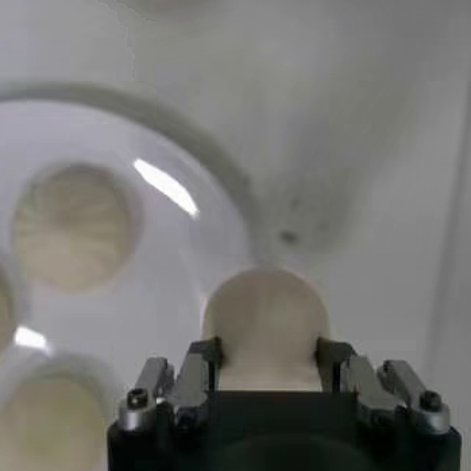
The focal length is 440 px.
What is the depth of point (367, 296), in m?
0.39
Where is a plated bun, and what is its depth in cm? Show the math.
Pixel: (74, 227)
Edge pixels: (15, 254), (129, 206)
Apparent span = √((129 - 15)² + (254 - 206)²) = 124 px
Physical span ≈ 8.9 cm
Distance from the camera = focal length · physical span / apparent span = 440 · 8.9 / 124 = 31.6 cm
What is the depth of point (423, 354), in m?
0.40
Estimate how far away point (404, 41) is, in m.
0.39
